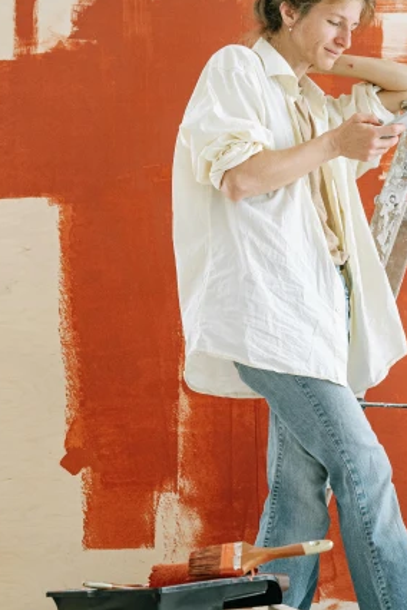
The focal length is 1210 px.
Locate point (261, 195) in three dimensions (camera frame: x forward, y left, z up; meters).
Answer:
(2.23, -0.11, 0.20)

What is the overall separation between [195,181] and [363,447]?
0.58 m

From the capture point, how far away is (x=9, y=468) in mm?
2825

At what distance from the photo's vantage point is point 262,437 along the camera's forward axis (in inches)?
113

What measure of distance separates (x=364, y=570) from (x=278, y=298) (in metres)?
0.53

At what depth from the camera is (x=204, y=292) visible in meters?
2.21

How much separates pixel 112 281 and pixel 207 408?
0.38 m

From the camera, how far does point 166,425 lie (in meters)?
2.87

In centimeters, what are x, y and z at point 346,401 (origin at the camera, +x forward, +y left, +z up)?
(222, -26, -18)

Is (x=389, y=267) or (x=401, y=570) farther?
(x=389, y=267)

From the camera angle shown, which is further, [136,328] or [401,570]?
[136,328]

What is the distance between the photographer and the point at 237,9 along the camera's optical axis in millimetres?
2921

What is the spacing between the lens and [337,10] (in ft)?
7.60

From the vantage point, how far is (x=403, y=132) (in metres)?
2.34

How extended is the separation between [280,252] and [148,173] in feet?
2.51

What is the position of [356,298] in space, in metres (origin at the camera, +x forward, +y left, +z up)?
(2.38, -0.30, 0.01)

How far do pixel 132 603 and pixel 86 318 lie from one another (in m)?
1.22

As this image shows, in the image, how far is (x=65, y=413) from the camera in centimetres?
284

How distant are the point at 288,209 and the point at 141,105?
776 mm

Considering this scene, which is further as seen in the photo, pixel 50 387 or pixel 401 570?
pixel 50 387

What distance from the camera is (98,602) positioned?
1.73 metres
